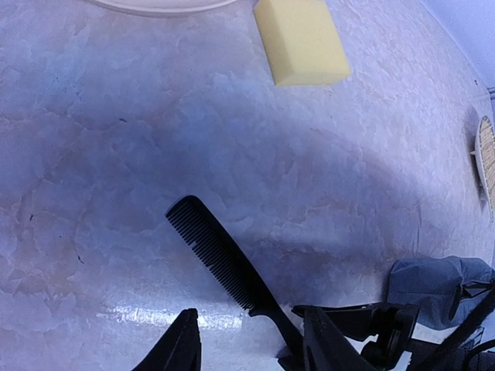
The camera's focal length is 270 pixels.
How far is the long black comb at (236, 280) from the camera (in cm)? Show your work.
True size ≈ 2.6 cm
Endpoints: (226, 289), (253, 268)
Size in pixels = √((253 − 226)² + (289 − 268)²) = 34 px
Depth = focal length × true size / size in pixels = 270 × 2.6 / 34 = 20.6 cm
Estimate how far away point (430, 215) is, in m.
0.329
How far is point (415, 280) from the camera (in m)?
0.250
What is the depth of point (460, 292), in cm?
19.9
